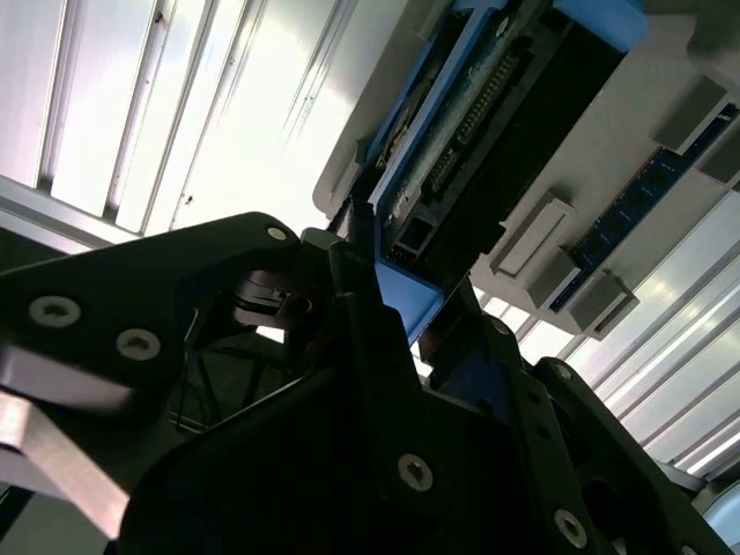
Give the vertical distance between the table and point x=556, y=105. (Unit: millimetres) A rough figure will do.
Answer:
159 mm
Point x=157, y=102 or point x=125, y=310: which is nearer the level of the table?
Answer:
point x=157, y=102
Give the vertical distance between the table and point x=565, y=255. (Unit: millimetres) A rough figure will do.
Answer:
17 mm
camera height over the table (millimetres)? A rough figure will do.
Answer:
263 mm
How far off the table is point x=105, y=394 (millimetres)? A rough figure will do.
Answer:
219 mm
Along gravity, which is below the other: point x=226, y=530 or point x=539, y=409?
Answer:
point x=539, y=409
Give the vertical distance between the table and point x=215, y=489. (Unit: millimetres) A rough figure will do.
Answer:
226 mm
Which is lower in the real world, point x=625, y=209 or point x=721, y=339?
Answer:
point x=721, y=339
